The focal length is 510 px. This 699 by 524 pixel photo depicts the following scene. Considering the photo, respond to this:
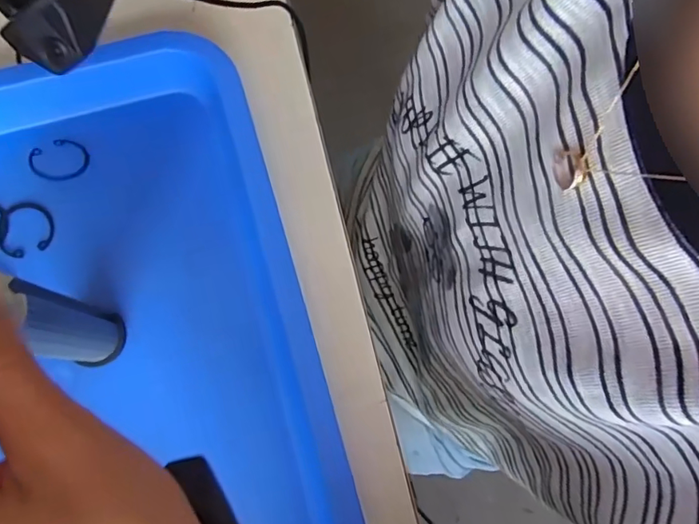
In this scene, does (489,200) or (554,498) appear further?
(554,498)

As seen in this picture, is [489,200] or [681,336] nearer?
[681,336]

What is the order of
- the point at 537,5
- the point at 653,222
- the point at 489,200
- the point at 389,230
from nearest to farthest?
the point at 653,222 < the point at 537,5 < the point at 489,200 < the point at 389,230

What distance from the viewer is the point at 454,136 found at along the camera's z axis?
0.870 ft

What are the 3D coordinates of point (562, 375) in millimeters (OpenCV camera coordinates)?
(85, 46, 229)

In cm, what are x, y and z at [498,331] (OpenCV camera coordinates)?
(6.8, 3.3, 25.9)

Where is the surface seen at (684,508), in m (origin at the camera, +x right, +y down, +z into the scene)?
(0.119, 0.090, 0.212)

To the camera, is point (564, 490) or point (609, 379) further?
point (564, 490)

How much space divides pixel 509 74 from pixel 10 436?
0.225m

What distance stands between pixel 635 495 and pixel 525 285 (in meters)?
0.096

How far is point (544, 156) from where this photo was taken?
22.3 cm

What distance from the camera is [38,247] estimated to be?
0.295 m

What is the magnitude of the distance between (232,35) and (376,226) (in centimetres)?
17.4

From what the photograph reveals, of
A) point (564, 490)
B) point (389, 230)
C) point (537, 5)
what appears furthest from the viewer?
point (389, 230)

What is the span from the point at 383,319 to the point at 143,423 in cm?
20.4

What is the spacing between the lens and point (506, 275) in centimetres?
25.1

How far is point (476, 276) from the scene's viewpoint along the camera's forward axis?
0.887 ft

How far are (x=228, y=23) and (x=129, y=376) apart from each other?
24.0 cm

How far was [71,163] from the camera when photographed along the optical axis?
300 mm

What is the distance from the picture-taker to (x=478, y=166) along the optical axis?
10.37 inches

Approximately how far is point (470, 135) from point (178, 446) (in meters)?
0.227

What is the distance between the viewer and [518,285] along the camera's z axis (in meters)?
0.248

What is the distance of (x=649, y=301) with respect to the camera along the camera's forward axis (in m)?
0.197
